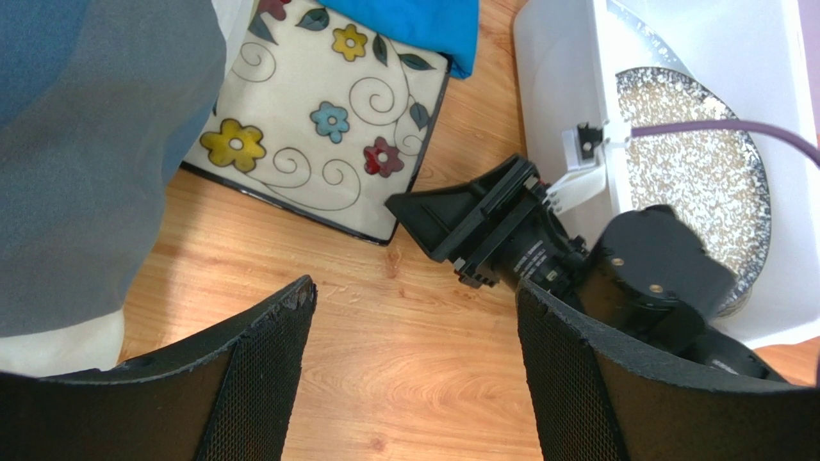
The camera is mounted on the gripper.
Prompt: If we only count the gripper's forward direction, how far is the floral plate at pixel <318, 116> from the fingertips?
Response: Estimated 0.243 m.

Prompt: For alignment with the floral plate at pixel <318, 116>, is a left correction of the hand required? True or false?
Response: true

